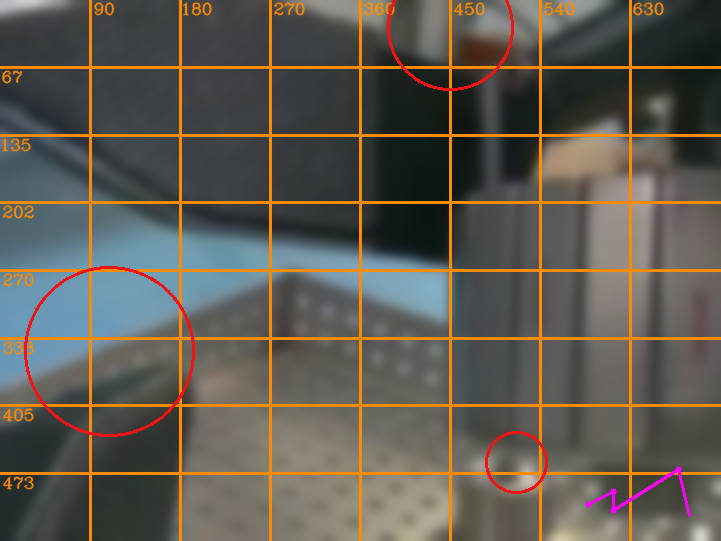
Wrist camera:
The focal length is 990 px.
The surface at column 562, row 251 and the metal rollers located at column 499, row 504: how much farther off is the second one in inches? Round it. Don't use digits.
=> ten inches
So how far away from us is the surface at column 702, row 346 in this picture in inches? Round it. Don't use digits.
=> three inches
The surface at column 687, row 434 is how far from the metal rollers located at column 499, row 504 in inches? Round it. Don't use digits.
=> ten inches
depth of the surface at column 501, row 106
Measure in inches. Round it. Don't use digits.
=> five inches
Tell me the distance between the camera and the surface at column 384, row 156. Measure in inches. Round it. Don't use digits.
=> five inches
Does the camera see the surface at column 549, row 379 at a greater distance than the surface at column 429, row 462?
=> nope
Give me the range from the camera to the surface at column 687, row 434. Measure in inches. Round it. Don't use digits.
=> three inches
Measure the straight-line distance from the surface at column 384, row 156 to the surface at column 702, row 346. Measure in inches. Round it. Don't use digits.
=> two inches
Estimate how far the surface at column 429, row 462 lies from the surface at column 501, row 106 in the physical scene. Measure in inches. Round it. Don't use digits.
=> eleven inches
